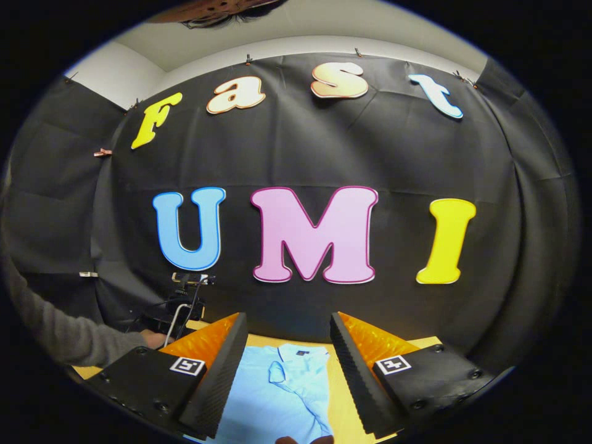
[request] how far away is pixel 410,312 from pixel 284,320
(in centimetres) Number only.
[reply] 44.5
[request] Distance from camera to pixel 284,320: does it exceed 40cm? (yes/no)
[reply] Yes
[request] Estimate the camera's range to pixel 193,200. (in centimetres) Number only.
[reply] 60.3
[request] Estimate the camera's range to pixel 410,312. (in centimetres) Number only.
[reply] 51.9
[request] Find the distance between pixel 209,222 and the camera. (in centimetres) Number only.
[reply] 59.5
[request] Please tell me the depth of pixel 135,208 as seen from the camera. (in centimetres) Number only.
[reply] 63.7
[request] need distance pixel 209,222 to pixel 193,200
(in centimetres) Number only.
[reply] 11.1
